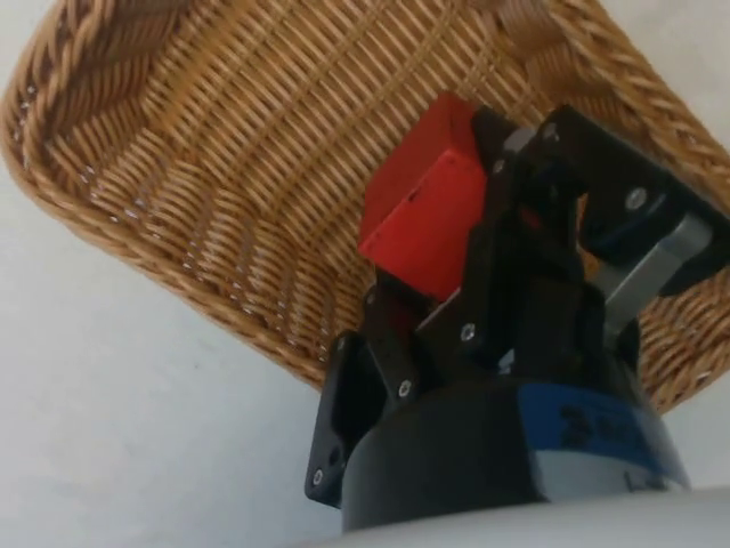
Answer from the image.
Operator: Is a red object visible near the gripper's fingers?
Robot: Yes, it is.
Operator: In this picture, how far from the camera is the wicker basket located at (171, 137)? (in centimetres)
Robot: 30.3 cm
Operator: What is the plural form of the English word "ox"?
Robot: Oxen
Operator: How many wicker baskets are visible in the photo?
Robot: One basket
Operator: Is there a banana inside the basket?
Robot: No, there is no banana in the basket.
